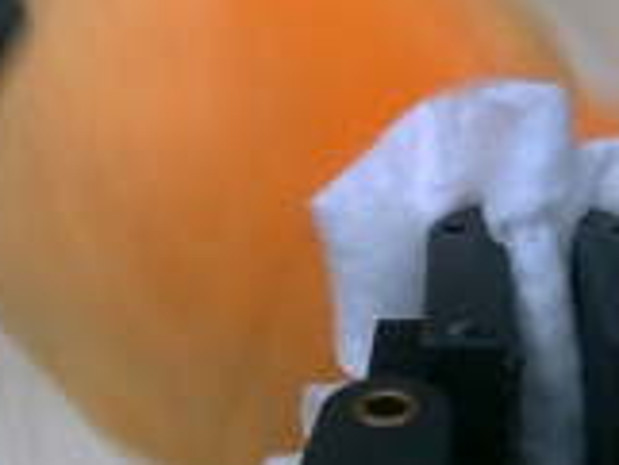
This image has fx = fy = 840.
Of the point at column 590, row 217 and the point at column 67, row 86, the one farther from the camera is the point at column 67, row 86.
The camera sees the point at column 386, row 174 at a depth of 9.6cm.
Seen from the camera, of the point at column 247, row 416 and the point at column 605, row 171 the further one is the point at column 247, row 416.
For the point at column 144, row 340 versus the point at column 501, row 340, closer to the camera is the point at column 501, row 340.
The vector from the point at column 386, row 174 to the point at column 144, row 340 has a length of 6.1cm.
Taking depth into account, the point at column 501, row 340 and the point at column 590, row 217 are 3.2cm apart.
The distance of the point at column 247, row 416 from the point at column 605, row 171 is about 6.2cm.
